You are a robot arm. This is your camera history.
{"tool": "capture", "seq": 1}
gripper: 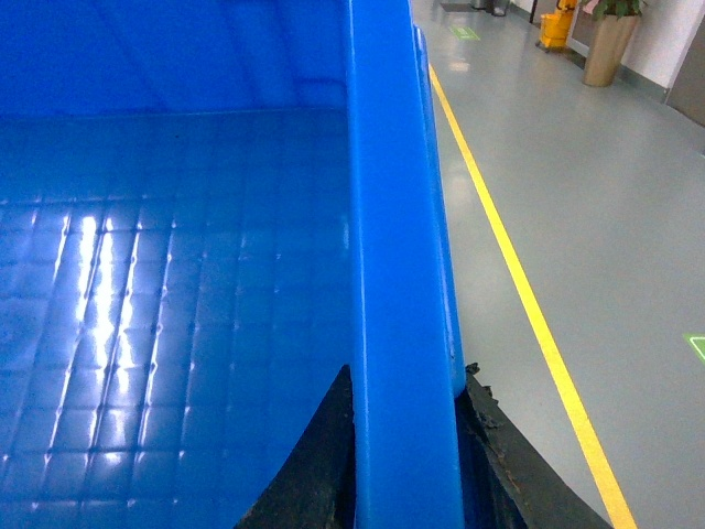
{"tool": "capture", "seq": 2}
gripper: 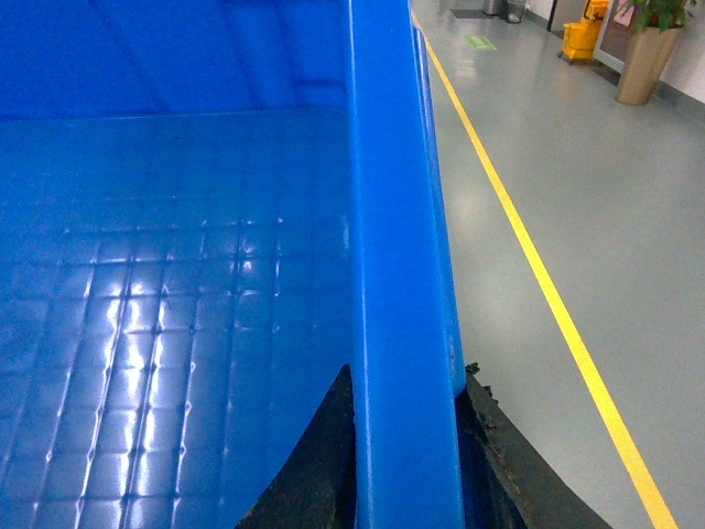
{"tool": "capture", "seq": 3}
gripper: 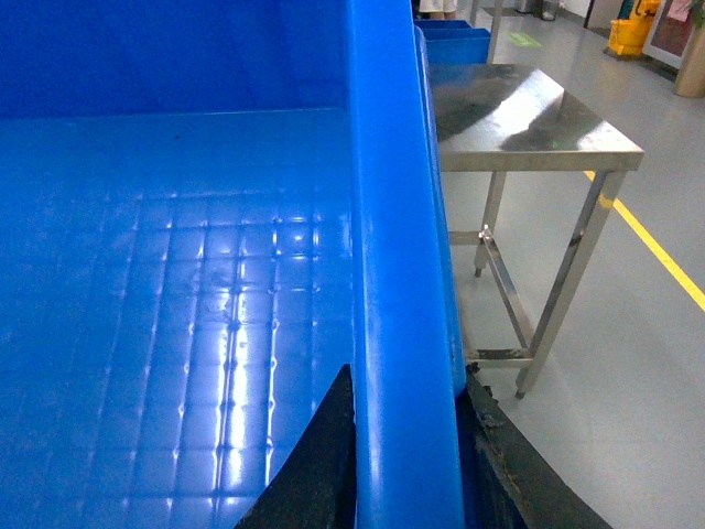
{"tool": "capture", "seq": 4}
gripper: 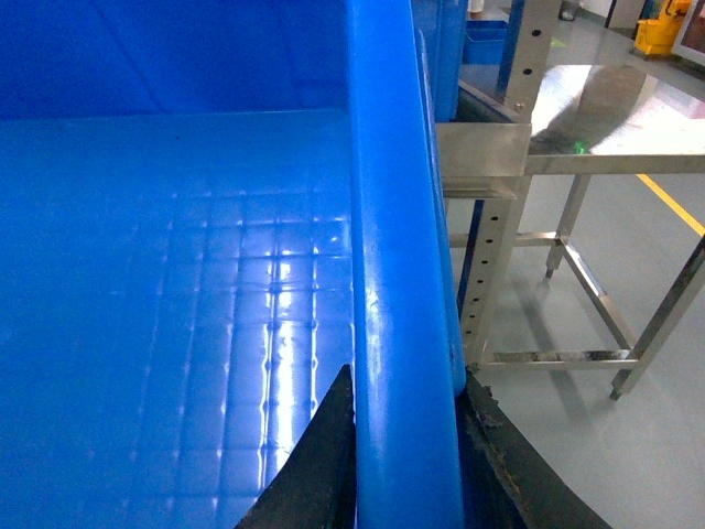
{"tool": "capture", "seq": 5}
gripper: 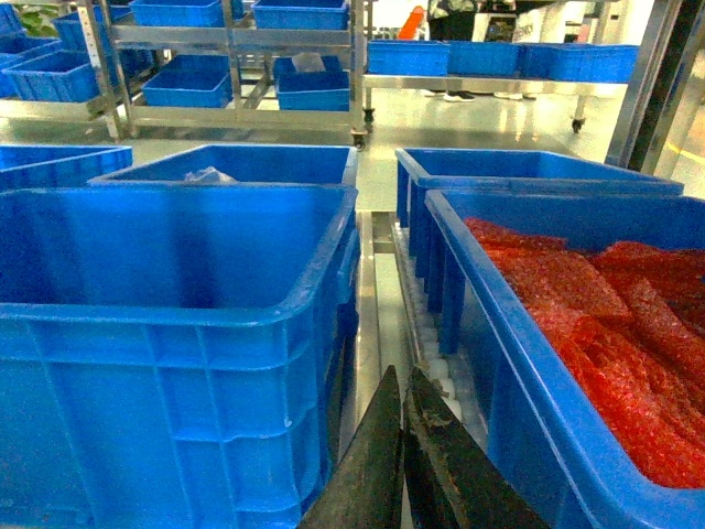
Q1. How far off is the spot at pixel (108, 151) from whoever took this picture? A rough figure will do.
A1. 93 cm

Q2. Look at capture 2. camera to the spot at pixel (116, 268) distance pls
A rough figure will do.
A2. 25 cm

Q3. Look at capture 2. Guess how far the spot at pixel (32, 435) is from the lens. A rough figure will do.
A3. 22 cm

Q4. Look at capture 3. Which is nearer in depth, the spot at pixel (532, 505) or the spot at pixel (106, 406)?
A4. The spot at pixel (532, 505)

